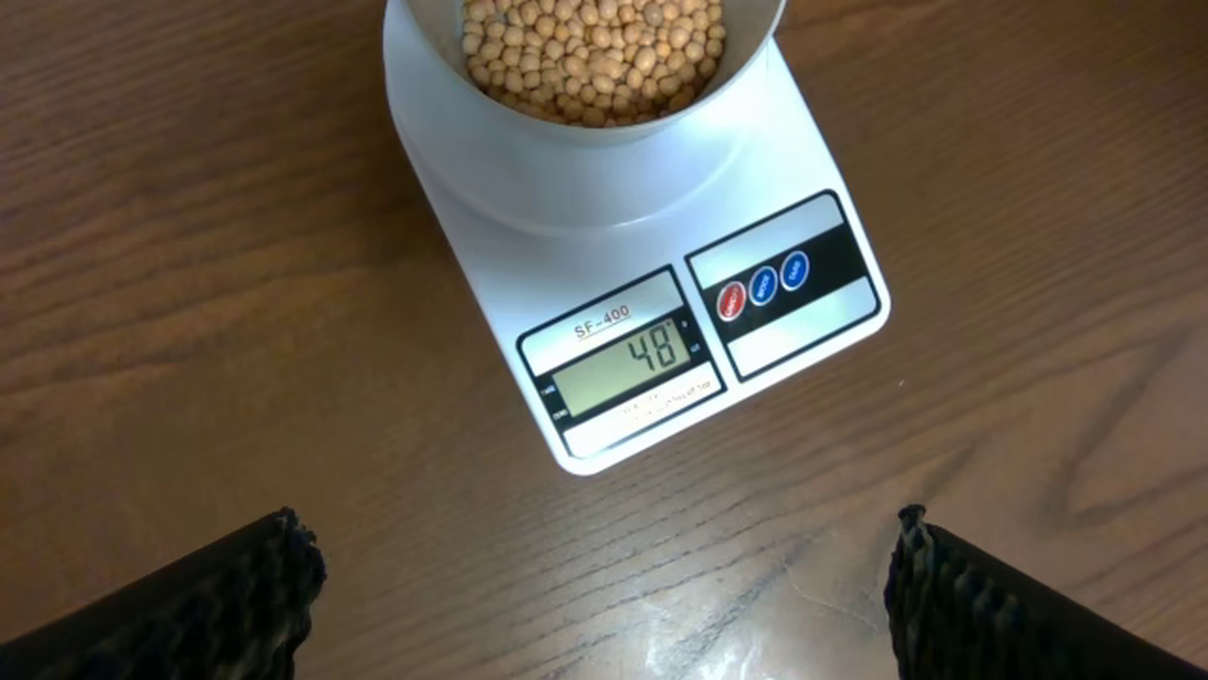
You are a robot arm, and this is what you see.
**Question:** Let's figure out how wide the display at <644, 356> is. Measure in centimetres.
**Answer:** about 1.8 centimetres

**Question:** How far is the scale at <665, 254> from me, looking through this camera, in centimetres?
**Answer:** about 23.9 centimetres

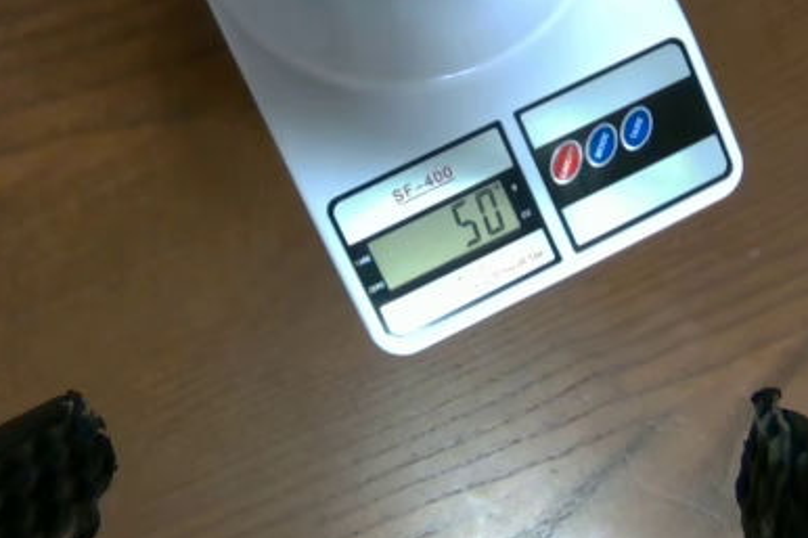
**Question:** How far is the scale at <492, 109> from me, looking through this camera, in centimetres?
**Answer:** about 23.9 centimetres

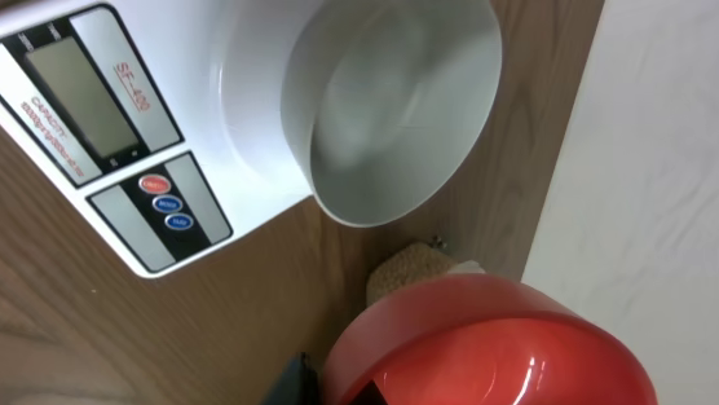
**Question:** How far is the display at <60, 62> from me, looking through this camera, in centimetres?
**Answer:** about 16.2 centimetres

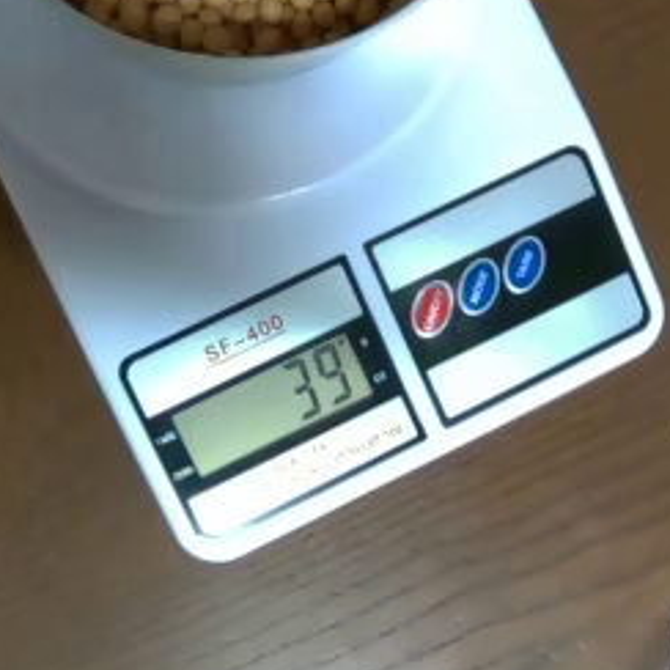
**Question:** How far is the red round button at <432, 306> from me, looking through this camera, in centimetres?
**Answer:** about 24.4 centimetres

